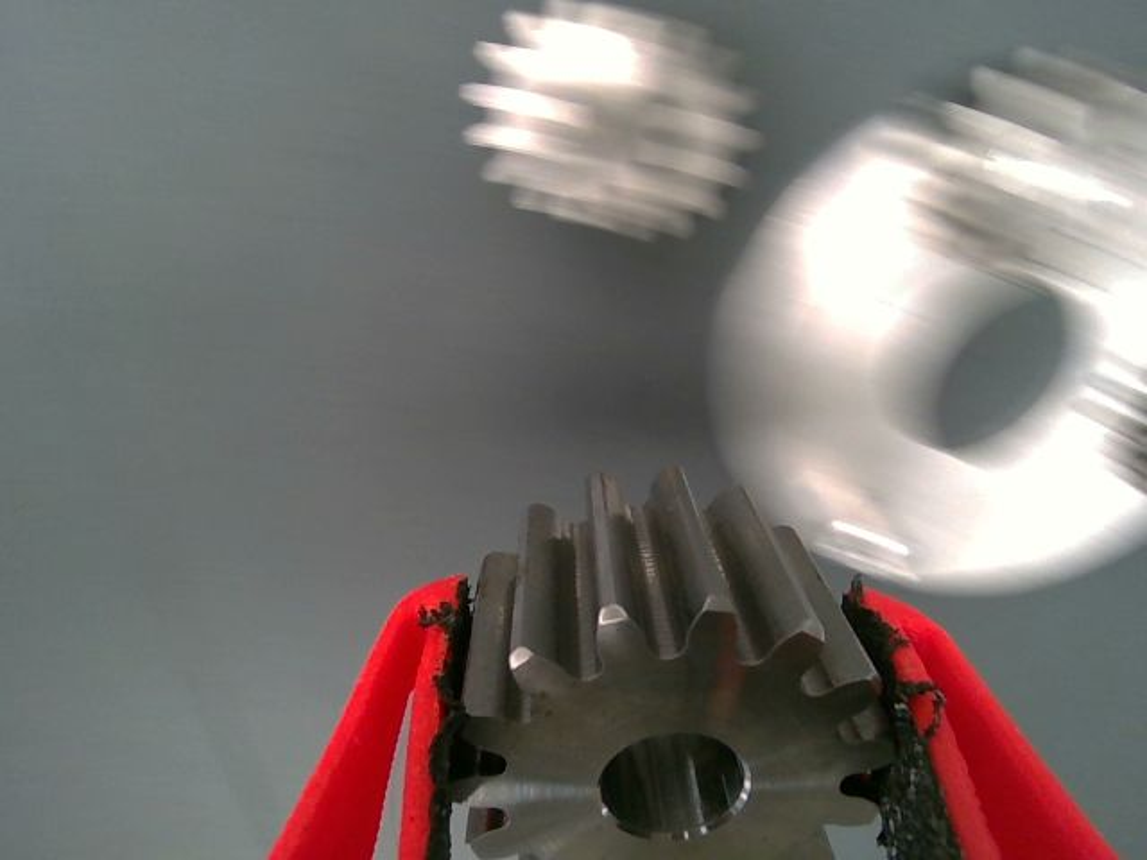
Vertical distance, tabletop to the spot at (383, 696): 12.3 centimeters.
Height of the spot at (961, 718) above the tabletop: 12.7 centimeters.
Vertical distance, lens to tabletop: 17.8 centimeters.
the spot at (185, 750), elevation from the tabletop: 0.0 centimeters.
